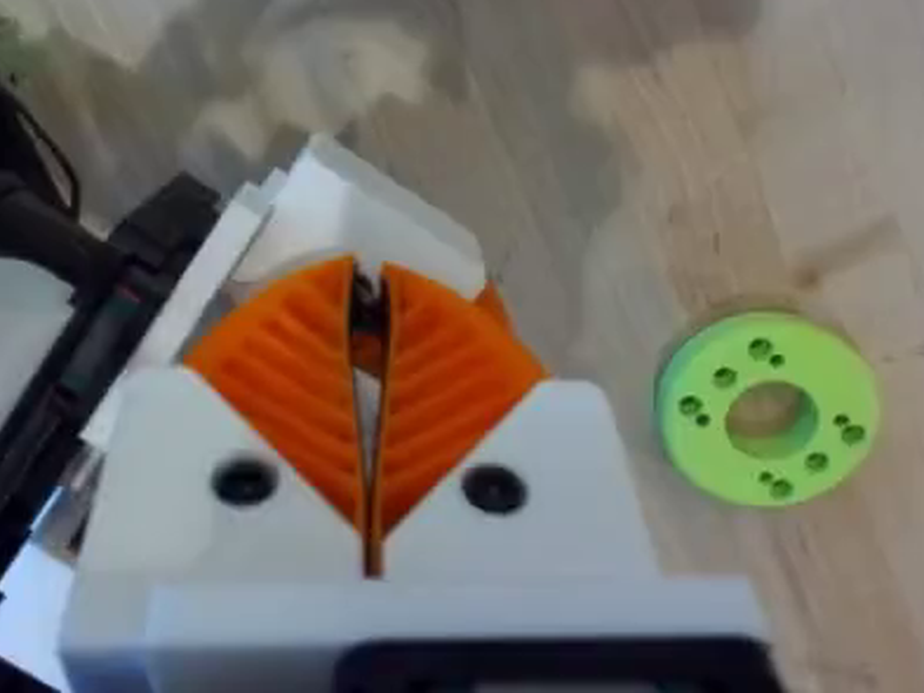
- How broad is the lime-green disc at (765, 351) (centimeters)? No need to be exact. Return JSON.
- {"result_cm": 9}
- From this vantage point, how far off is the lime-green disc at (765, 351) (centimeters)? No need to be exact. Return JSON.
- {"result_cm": 37}
